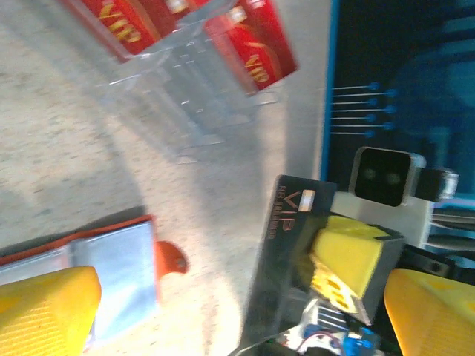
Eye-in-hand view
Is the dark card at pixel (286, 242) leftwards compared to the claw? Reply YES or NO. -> NO.
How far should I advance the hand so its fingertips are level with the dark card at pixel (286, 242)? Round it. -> ~0.04 m.
